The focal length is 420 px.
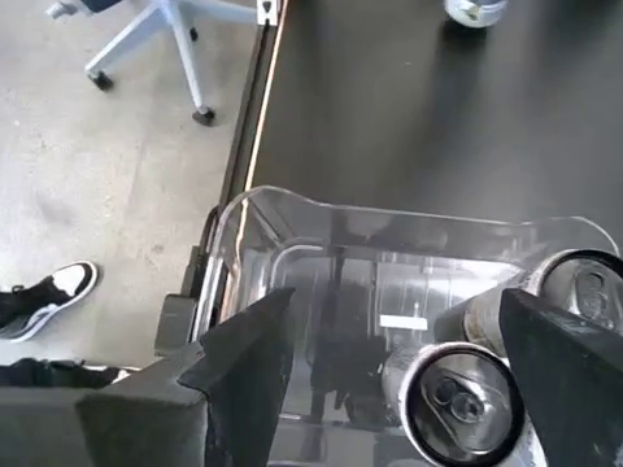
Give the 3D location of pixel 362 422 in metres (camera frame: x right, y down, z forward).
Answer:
(0.042, 0.151, 0.332)

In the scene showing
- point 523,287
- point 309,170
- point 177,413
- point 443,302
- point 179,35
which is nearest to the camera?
point 177,413

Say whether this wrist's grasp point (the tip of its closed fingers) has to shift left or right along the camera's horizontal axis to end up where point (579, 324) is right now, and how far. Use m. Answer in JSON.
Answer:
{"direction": "right", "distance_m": 0.030}

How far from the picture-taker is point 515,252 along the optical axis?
1.157 feet

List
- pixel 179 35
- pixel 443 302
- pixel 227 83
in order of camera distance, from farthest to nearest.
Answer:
pixel 227 83 > pixel 179 35 > pixel 443 302

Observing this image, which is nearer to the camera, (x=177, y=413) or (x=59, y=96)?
(x=177, y=413)

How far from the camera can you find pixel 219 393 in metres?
0.063

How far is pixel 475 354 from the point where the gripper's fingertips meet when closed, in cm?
10.5

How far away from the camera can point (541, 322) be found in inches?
3.16

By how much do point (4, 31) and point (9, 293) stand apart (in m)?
1.043

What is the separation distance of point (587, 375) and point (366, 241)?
0.308 m

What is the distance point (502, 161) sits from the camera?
37.9 cm

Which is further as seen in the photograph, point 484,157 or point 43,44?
point 43,44

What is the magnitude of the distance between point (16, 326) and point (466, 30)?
1.359 m

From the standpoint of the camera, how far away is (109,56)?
57.21 inches

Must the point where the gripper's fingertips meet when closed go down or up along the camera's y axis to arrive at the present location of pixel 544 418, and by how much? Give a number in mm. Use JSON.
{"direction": "down", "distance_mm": 18}

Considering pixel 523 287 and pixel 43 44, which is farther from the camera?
pixel 43 44

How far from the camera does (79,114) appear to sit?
1537 millimetres

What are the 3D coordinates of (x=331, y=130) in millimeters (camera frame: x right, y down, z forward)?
(21, -100, 411)

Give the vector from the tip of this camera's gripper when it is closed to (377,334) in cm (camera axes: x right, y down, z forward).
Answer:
(3.3, 6.5, 24.3)

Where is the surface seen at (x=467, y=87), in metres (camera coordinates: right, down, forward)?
(0.156, -0.145, 0.405)

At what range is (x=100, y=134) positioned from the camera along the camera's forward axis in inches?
59.32

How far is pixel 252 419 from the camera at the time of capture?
0.077m

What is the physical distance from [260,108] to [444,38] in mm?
203

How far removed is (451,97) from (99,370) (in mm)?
1215

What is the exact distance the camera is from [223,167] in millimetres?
1420

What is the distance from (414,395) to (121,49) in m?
1.564
